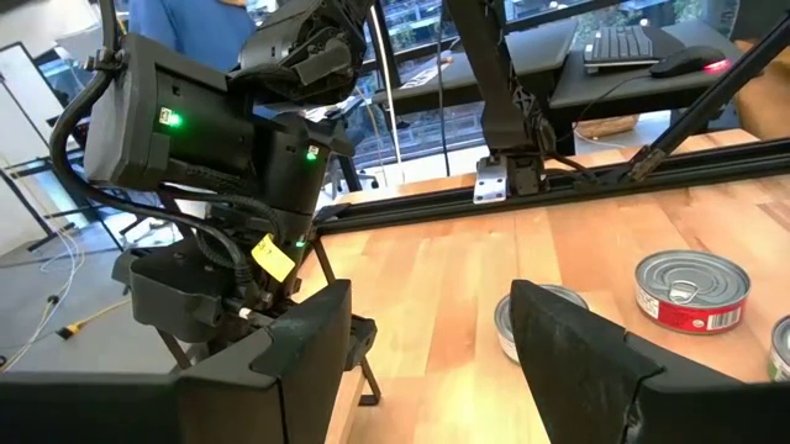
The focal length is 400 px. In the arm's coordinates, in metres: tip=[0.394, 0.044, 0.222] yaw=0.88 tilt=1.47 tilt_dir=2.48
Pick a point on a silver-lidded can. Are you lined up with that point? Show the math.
Silver-lidded can: pixel (693, 284)
Spot straight below the gripper: below the picture
Error right in the picture ≈ 0.207 m
Error up in the picture ≈ 0.205 m
Picture right, in the arm's axes = (cos(yaw), sin(yaw)) = (cos(0.88), sin(0.88)) = (0.637, 0.771)
Picture up, in the arm's axes = (-sin(yaw), cos(yaw)) = (-0.771, 0.637)
Move = error right × picture right + error up × picture up = 0.207 × (0.637, 0.771) + 0.205 × (-0.771, 0.637) = (-0.026, 0.290) m
New position = tip + move = (0.394, 0.044) + (-0.026, 0.290) = (0.368, 0.334) m
Distance to move = √((-0.026)² + 0.290²) = 0.291 m
Lined up (within 0.02 m)? 0.291 ≥ 0.02, so no
